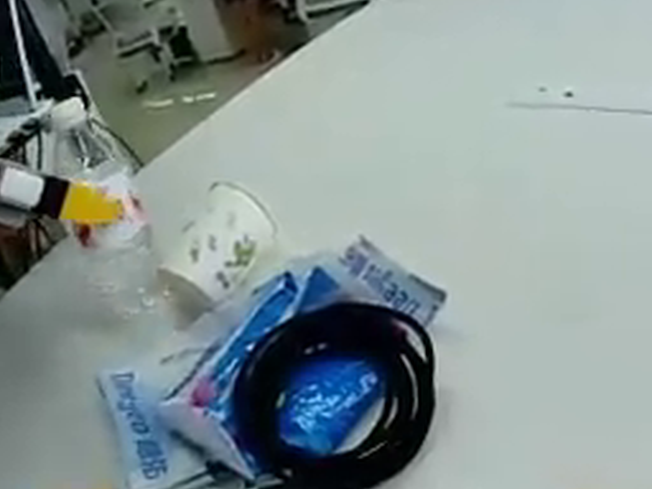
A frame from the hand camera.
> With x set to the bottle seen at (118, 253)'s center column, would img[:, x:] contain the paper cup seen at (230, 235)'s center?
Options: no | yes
yes
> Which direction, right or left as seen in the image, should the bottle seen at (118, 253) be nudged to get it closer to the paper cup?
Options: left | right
right
